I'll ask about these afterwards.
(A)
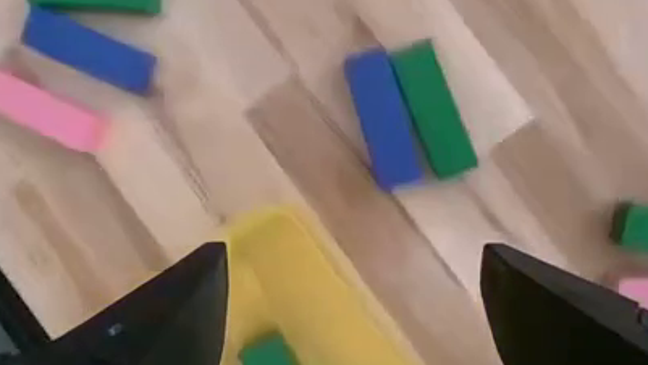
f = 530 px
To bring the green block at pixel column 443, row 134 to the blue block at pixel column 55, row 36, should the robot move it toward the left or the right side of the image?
left
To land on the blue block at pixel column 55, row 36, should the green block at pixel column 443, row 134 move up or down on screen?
up
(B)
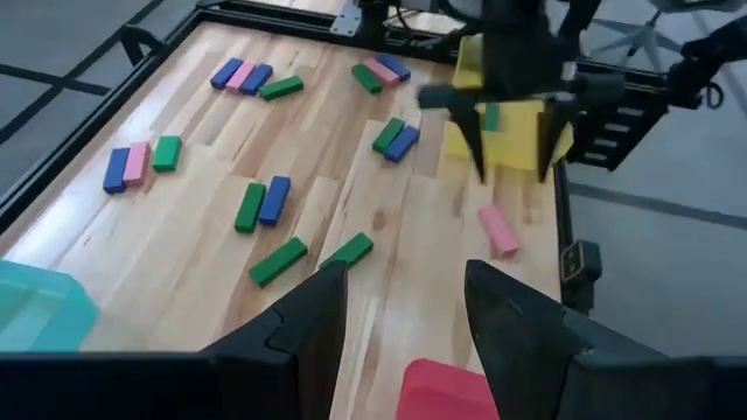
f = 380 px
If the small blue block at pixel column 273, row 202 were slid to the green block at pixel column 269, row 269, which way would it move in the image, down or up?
down
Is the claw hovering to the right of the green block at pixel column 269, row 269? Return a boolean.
true
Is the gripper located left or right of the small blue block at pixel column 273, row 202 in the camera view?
right
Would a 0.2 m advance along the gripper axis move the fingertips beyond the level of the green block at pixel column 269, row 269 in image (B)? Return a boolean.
false
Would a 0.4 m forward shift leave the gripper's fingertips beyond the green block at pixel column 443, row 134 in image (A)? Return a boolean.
true
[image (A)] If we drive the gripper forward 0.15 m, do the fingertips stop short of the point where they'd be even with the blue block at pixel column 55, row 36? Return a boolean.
true
